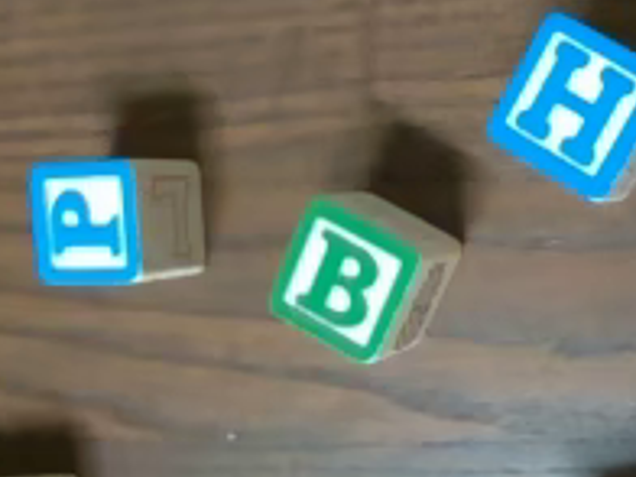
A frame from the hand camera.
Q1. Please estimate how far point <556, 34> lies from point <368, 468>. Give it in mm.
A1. 124 millimetres

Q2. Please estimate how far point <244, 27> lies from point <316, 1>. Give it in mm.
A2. 21 millimetres

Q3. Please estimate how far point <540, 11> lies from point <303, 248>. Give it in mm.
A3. 79 millimetres

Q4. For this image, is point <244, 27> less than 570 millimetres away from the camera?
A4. yes

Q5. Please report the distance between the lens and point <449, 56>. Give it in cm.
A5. About 26.1 centimetres from the camera.

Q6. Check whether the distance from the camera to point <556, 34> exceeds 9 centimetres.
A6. yes

